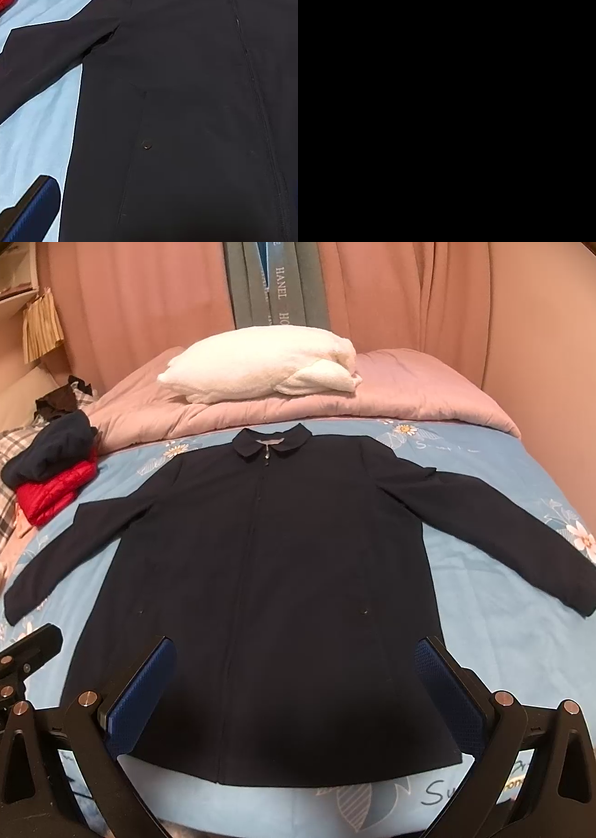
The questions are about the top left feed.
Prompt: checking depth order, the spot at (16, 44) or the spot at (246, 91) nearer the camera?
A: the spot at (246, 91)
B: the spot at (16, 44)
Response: A: the spot at (246, 91)

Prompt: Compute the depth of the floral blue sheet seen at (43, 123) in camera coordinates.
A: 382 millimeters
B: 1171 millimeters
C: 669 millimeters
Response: A: 382 millimeters

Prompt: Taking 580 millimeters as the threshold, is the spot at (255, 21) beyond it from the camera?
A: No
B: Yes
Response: A: No

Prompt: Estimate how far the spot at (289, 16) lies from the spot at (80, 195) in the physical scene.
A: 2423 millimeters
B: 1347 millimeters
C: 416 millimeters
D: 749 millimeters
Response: C: 416 millimeters

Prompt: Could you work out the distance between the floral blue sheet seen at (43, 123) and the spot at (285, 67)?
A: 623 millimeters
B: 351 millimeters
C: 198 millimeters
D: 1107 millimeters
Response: B: 351 millimeters

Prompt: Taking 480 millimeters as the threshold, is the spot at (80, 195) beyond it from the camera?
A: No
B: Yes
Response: A: No

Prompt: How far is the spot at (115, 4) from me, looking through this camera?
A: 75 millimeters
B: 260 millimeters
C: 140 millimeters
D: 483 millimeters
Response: D: 483 millimeters

